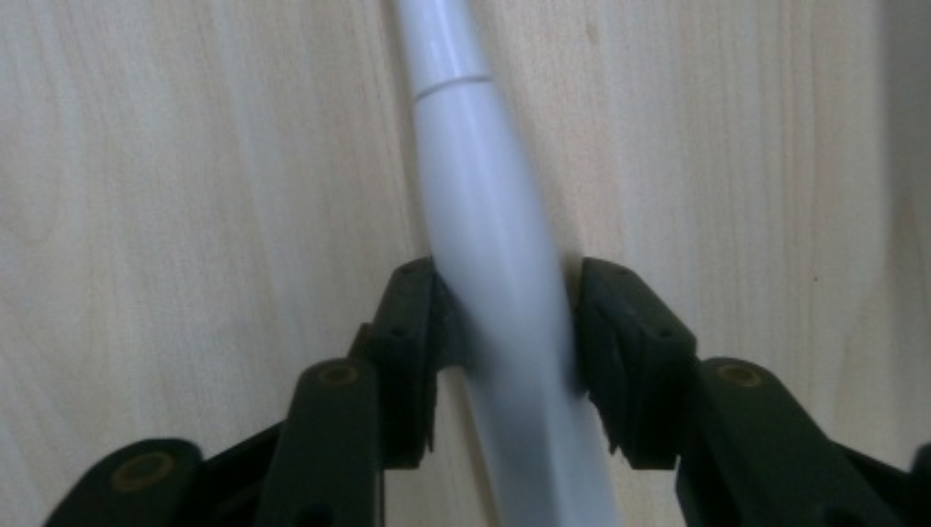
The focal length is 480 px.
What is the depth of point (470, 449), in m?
0.122
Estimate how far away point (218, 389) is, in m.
0.114
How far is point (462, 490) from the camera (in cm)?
12.3
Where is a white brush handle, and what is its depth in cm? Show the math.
Pixel: (492, 247)
Endpoints: (444, 279), (554, 251)
Size in the image = √((554 − 444)² + (279 − 251)²) = 114 px
Real size ≈ 2.1 cm
Depth = focal length × real size / size in the image = 480 × 2.1 / 114 = 8.8 cm
